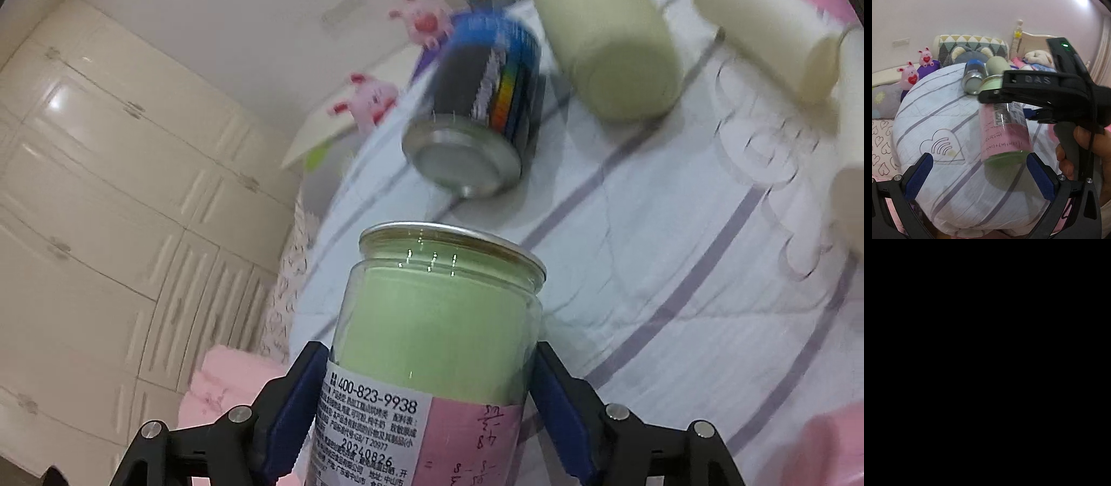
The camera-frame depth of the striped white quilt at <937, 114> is 20.1 cm.
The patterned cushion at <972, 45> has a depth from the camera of 85.6 cm.
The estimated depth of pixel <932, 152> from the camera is 14.6 cm.
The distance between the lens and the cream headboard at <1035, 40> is 103.1 cm.
